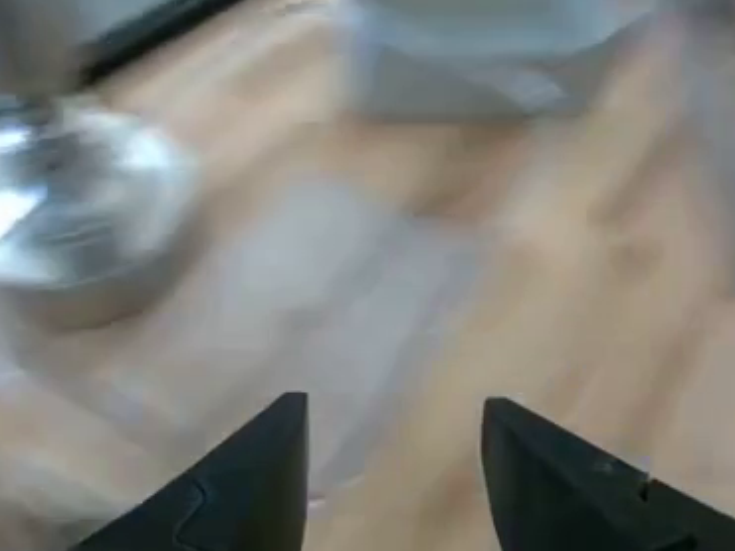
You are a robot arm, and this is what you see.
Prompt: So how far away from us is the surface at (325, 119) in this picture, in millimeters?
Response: approx. 505 millimeters

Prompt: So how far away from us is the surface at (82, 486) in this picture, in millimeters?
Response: approx. 310 millimeters

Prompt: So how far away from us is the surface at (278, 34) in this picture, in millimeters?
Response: approx. 569 millimeters

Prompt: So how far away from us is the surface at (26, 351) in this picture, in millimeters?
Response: approx. 345 millimeters

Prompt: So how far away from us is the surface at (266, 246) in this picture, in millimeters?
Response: approx. 419 millimeters

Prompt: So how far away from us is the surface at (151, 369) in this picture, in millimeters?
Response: approx. 352 millimeters

